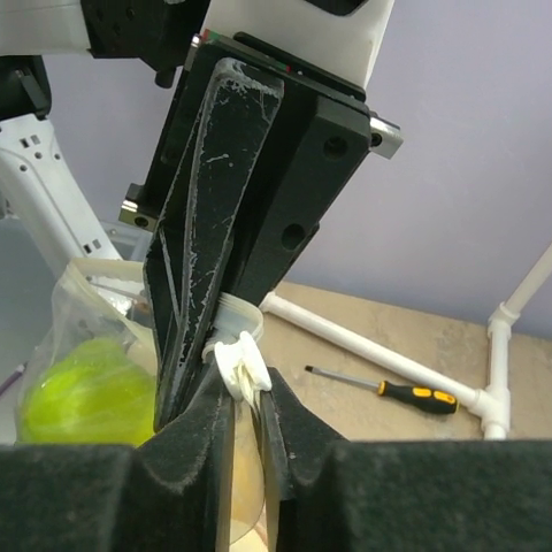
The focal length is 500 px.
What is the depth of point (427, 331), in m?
0.76
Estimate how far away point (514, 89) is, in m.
0.59
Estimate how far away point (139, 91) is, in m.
0.64
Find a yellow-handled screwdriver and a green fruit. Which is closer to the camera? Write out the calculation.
Yellow-handled screwdriver: at (432, 401), depth ≈ 63.4 cm
Green fruit: at (87, 405), depth ≈ 21.0 cm
Compare the depths: 21.0 < 63.4
Closer: green fruit
